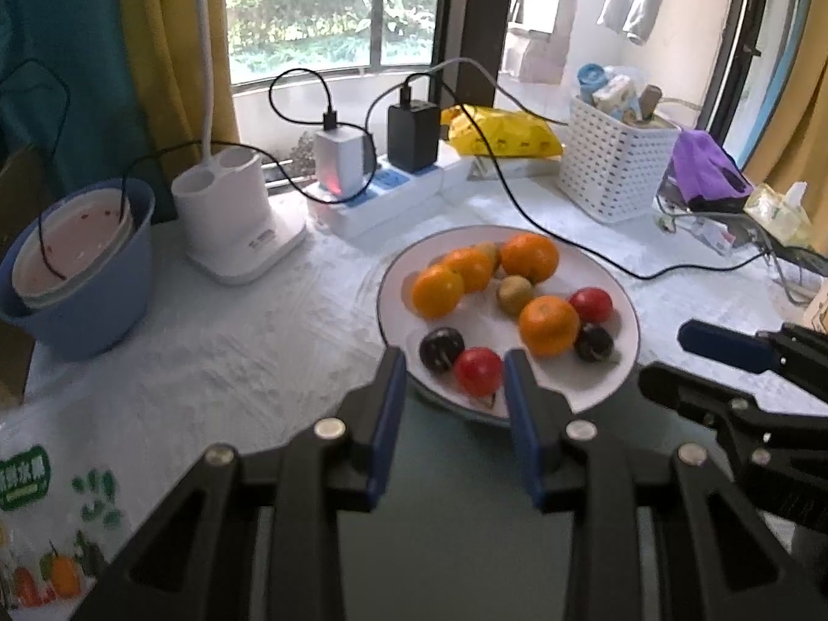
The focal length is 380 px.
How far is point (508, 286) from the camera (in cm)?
25.6
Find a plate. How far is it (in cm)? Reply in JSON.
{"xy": [587, 383], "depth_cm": 21.6}
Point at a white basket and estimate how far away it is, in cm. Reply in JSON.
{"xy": [611, 168], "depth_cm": 34.2}
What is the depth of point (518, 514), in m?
0.164
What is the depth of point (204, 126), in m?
0.238
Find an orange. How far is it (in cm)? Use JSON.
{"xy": [547, 323], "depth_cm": 22.2}
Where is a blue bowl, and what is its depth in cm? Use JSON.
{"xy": [130, 281], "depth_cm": 18.4}
